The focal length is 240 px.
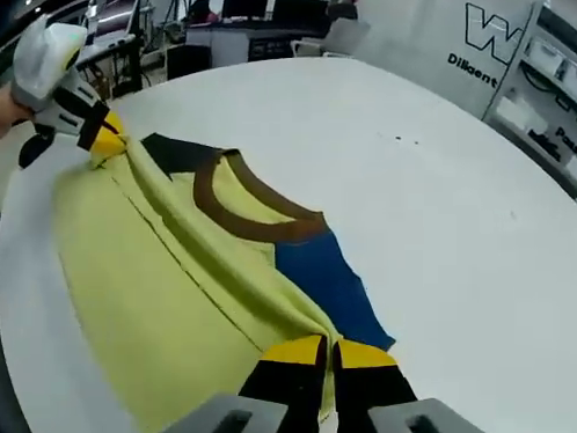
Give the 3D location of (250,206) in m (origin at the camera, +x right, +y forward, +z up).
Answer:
(-0.032, 0.208, 0.008)

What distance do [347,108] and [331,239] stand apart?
30.8cm

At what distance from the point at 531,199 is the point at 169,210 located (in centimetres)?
60.0

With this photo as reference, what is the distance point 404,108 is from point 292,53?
6.461 ft

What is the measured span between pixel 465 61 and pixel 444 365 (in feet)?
8.51

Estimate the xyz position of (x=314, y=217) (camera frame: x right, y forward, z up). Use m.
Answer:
(0.022, 0.206, -0.001)

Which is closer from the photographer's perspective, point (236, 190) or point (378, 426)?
point (378, 426)

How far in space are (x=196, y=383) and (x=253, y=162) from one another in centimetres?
21.1

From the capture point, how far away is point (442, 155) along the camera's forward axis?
1.105 ft

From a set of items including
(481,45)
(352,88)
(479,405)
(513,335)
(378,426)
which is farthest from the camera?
(481,45)

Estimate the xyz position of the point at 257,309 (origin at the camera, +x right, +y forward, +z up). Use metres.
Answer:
(-0.019, 0.137, -0.055)

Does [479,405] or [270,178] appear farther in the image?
[270,178]

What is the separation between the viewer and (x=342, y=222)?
0.21 m

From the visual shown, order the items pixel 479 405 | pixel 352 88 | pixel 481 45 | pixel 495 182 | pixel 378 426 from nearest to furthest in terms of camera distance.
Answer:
pixel 378 426 → pixel 479 405 → pixel 495 182 → pixel 352 88 → pixel 481 45

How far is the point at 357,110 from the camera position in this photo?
40.3 cm

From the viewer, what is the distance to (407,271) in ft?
0.59

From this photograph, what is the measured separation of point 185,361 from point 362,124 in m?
0.38

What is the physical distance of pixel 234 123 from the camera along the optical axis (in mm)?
316

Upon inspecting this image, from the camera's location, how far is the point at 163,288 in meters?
0.14

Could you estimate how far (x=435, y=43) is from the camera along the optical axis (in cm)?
159.6

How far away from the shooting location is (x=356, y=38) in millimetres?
1596

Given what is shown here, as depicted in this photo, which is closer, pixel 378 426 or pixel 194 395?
pixel 378 426

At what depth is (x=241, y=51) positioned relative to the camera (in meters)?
1.70
